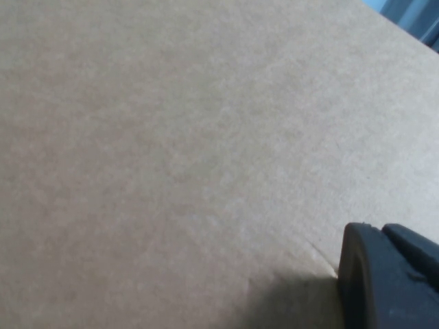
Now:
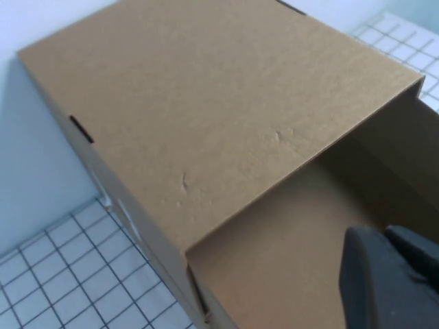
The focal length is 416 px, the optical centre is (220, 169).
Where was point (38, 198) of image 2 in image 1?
out of view
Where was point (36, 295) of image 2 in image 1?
out of view
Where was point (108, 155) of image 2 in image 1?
out of view
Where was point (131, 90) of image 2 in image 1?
out of view
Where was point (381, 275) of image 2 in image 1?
on the gripper
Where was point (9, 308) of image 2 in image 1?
out of view
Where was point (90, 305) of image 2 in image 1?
out of view
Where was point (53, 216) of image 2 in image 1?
out of view
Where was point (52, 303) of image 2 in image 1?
out of view
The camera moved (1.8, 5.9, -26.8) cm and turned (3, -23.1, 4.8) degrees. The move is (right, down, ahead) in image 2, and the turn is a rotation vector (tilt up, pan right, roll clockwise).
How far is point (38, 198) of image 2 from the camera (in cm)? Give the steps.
In image 1: out of view, so can't triangulate
Depth by eye ≈ 60.4 cm
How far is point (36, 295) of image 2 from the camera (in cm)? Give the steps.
In image 1: out of view, so can't triangulate
Depth by eye ≈ 63.1 cm
